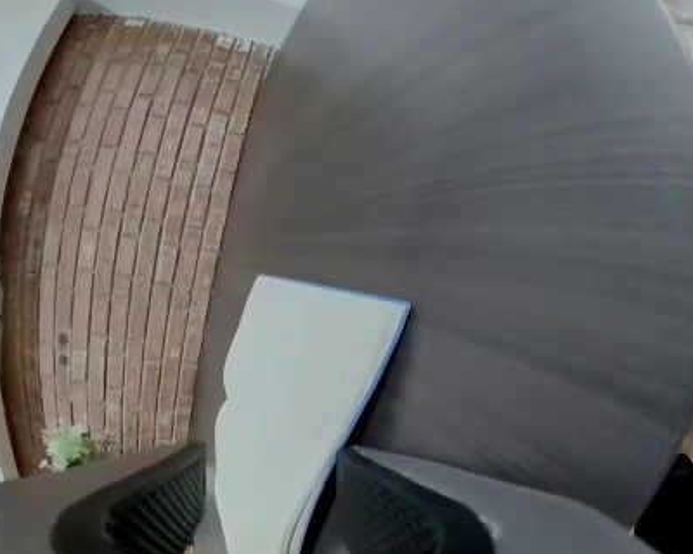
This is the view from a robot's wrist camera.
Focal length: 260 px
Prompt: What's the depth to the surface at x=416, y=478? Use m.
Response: 0.063 meters

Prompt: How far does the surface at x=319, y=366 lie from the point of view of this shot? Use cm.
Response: 13.5 centimeters

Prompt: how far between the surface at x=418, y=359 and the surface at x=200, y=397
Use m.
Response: 0.645 meters

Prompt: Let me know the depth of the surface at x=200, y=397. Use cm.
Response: 53.5 centimeters

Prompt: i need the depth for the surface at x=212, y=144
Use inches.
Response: 25.8 inches

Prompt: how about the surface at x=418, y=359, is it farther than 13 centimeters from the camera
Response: no

